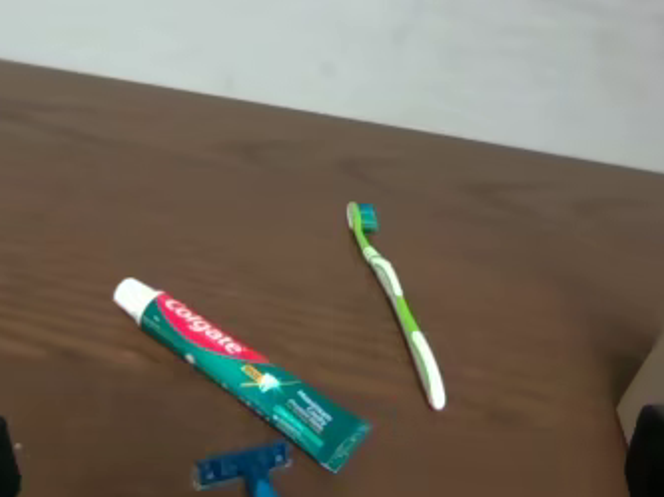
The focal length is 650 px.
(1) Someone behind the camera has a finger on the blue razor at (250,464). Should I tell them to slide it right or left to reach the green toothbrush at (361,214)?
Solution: right
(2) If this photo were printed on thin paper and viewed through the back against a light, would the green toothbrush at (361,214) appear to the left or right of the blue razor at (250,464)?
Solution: left
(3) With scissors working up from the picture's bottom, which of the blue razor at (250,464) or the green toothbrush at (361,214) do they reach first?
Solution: the blue razor
